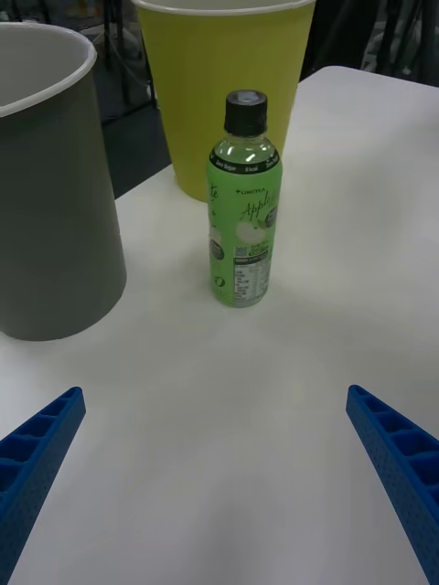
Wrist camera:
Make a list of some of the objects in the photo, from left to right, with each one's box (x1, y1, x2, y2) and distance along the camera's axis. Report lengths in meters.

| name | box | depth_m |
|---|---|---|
| gray bucket | [0, 23, 126, 340] | 0.311 |
| yellow bucket | [134, 0, 315, 201] | 0.350 |
| green bottle | [208, 90, 282, 307] | 0.267 |

